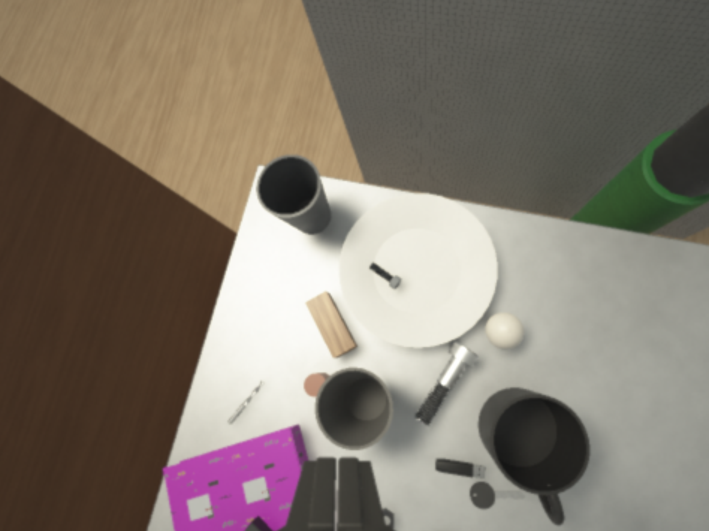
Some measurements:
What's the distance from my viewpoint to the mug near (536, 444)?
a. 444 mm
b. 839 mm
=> a
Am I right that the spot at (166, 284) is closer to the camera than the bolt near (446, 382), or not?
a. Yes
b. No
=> b
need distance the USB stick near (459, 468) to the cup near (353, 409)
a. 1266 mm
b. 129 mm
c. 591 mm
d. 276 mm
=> b
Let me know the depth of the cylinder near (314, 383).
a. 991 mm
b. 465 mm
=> b
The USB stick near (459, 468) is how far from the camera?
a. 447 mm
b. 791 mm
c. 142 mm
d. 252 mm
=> a
